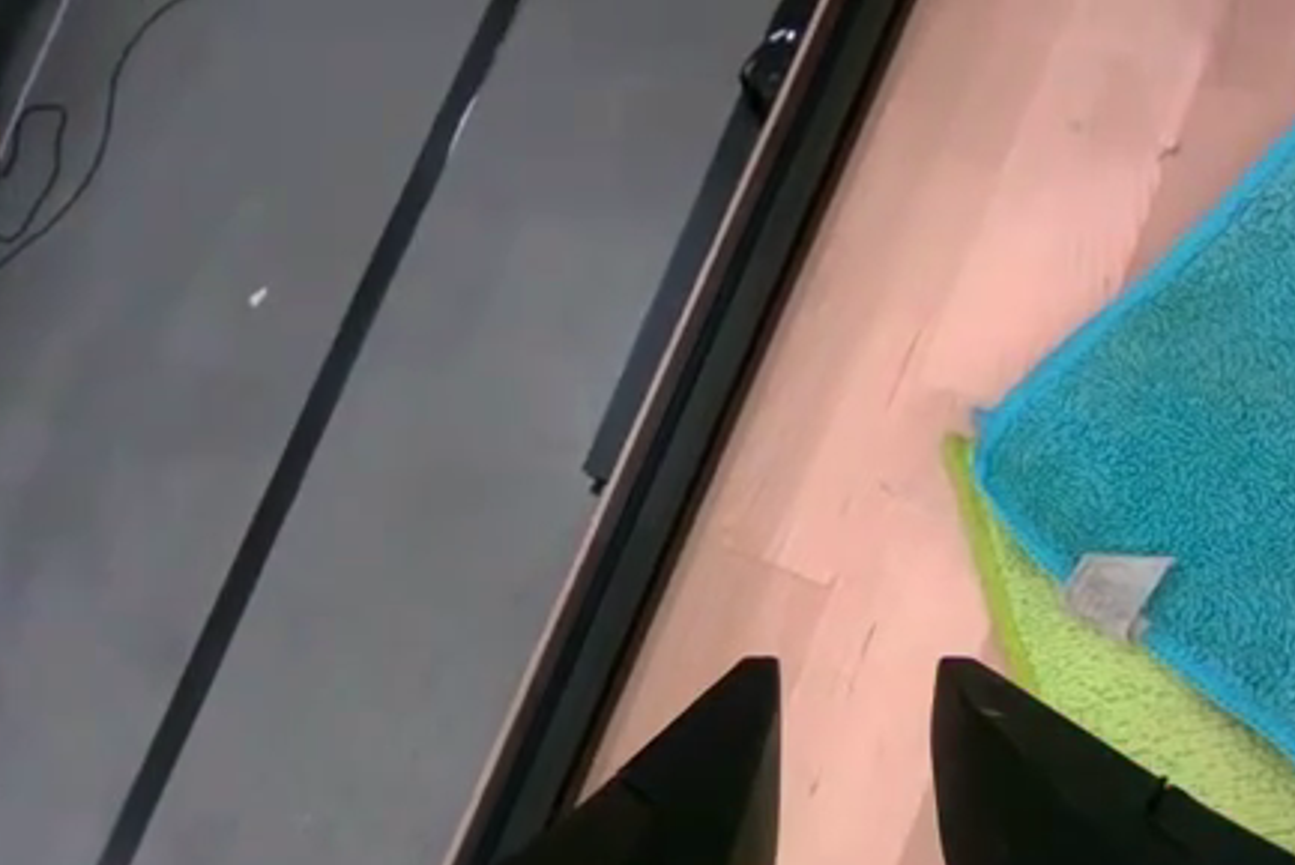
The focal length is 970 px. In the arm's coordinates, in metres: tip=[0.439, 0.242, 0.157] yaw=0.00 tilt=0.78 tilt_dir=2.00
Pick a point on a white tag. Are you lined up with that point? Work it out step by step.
White tag: pixel (1117, 588)
Where the gripper would land if it went straight down: (1046, 808)
Offset right in the picture ≈ 0.023 m
Offset up in the picture ≈ 0.052 m
Picture right, in the arm's axes = (cos(yaw), sin(yaw)) = (cos(0.00), sin(0.00)) = (1.000, 0.000)
Picture up, in the arm's axes = (-sin(yaw), cos(yaw)) = (0.000, 1.000)
Move = offset right × picture right + offset up × picture up = 0.023 × (1.000, 0.000) + 0.052 × (0.000, 1.000) = (0.023, 0.052) m
Goal = tip + move = (0.439, 0.242) + (0.023, 0.052) = (0.462, 0.294) m
Distance to move = √(0.023² + 0.052²) = 0.057 m
Lined up (within 0.02 m)? 0.057 ≥ 0.02, so no
